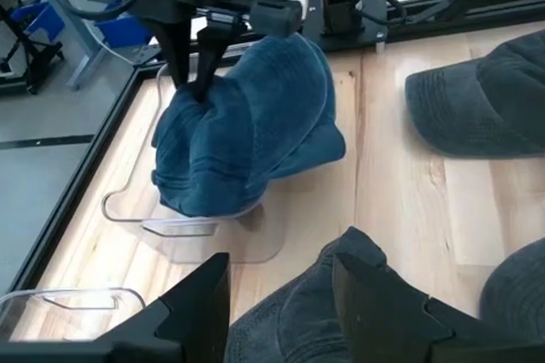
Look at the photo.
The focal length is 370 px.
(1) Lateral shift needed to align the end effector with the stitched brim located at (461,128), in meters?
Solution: Right by 0.212 m.
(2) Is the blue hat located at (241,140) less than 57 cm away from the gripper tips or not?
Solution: Yes.
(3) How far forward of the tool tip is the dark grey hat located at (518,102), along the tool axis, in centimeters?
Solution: ~27.9 cm.
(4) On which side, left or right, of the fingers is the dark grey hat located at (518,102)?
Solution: Right.
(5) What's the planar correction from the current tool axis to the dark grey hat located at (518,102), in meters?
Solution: Right by 0.252 m, then up by 0.029 m.
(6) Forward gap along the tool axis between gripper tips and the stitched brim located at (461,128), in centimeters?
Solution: ~29.7 cm.
